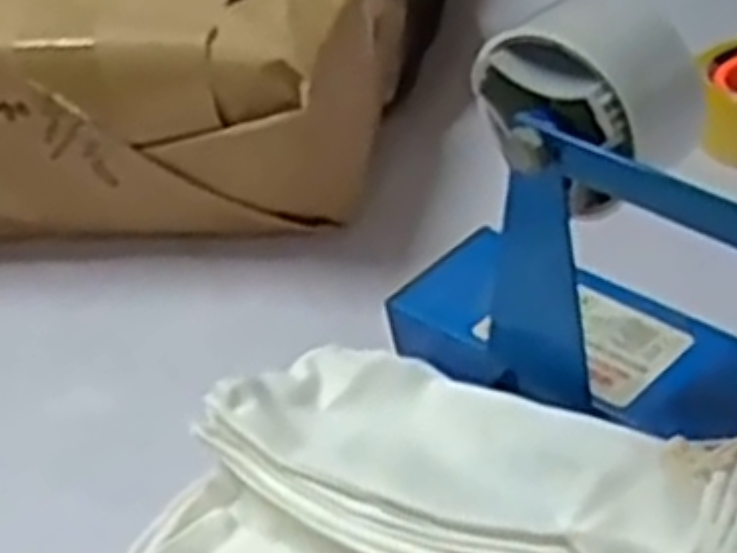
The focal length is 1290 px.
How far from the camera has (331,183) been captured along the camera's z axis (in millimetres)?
794

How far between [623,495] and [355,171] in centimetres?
32.5

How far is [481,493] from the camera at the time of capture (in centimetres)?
59.3

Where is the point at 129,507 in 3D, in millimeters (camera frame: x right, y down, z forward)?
(-131, 133, 790)

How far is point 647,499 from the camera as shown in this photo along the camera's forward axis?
1.777 feet

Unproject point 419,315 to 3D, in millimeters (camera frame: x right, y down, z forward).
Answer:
(28, 21, 685)

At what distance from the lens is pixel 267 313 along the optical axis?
818 mm

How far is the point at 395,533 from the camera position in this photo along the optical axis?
0.562 metres

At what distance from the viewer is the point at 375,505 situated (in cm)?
57.1

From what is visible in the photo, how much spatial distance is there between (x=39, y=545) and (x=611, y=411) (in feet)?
1.153

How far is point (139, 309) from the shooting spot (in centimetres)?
83.2

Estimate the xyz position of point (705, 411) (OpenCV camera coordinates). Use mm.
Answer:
(155, 63, 581)

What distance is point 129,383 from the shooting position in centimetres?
81.4

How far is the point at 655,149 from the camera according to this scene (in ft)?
1.644

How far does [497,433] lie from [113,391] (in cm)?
29.3
